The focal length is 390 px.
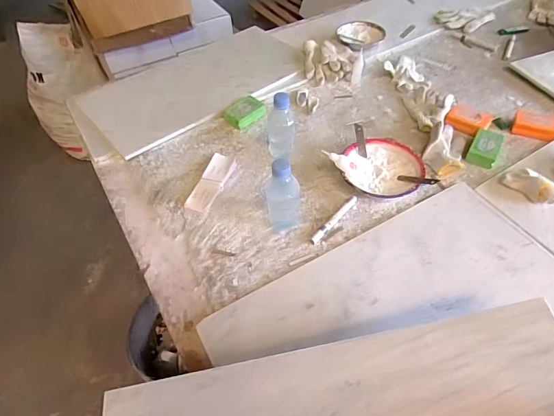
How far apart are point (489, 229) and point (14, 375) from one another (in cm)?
159.0

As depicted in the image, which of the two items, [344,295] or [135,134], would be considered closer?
[344,295]

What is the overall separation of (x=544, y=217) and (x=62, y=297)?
5.506 feet

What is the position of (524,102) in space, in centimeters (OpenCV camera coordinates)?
(66.0, -28.1, 101.1)

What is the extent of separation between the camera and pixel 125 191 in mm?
859

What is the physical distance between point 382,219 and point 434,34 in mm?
794

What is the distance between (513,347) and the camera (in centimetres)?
49.1

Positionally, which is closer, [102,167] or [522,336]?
[522,336]

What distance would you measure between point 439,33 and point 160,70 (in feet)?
2.935

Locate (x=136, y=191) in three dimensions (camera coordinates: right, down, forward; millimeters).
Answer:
(-307, -37, 860)

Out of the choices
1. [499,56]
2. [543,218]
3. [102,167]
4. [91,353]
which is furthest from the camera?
[91,353]

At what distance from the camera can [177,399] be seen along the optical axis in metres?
0.512

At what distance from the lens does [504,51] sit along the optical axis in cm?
118.7

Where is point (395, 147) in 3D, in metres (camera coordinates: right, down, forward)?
(0.264, -0.135, 0.855)

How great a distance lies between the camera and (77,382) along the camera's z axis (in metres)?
1.394

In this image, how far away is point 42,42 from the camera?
1.792 metres

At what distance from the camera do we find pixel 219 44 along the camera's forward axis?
47.88 inches

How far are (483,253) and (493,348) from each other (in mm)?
250

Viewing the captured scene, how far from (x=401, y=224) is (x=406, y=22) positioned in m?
0.884

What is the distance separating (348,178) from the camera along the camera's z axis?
79.1 centimetres

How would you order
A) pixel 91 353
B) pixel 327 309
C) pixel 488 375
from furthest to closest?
pixel 91 353 > pixel 327 309 > pixel 488 375

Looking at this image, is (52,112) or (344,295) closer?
(344,295)

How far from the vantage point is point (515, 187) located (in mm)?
793
